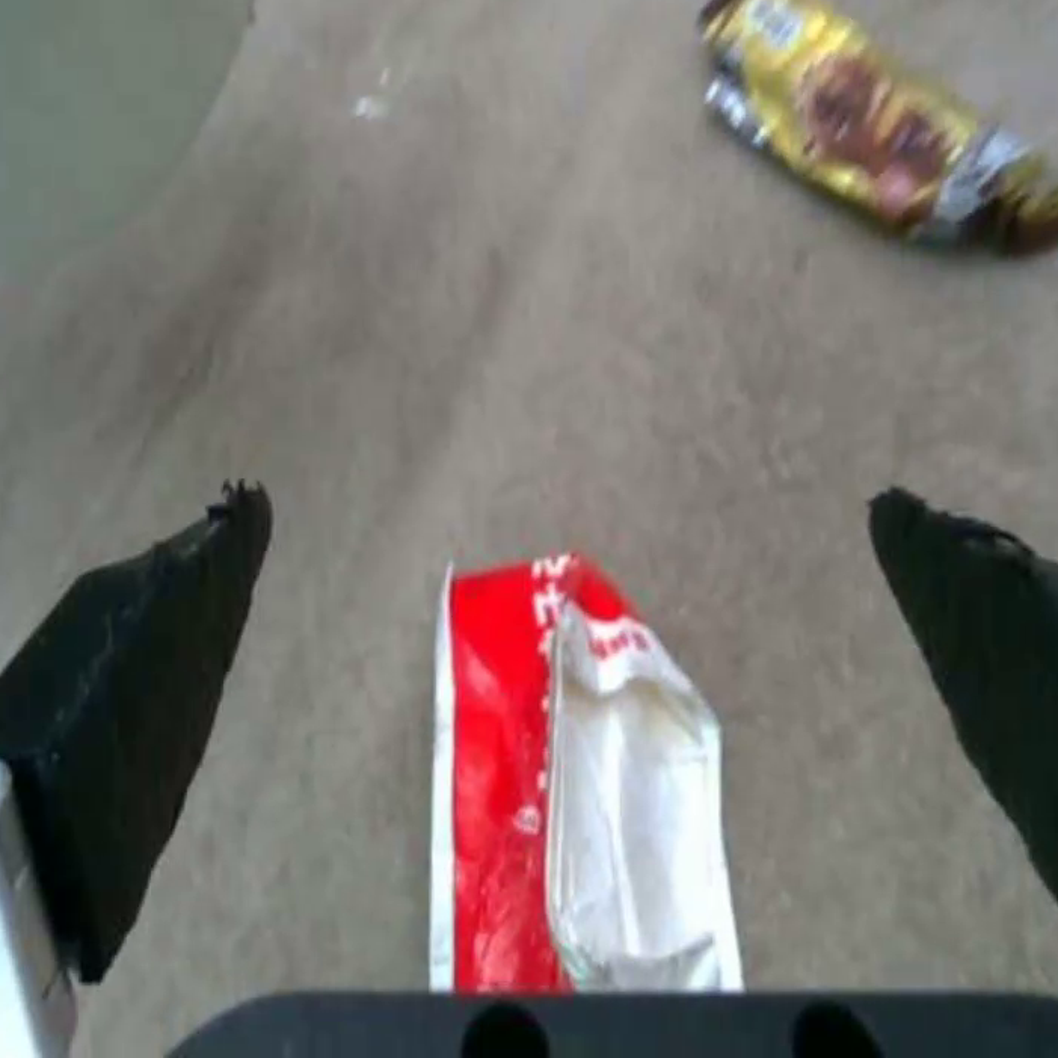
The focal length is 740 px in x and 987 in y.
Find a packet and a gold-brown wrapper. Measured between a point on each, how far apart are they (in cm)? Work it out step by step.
Packet: pixel (574, 787), depth: about 22.5 cm
Gold-brown wrapper: pixel (883, 123), depth: about 35.6 cm
Gap in the image plane: about 26.3 cm
Depth gap = 35.6 - 22.5 = 13.1 cm
Distance = sqrt(gap in the image plane^2 + depth gap^2) = sqrt(26.3^2 + 13.1^2) = 29.4 cm
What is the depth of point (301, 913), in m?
0.264
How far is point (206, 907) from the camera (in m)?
0.271
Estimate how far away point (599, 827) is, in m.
0.223
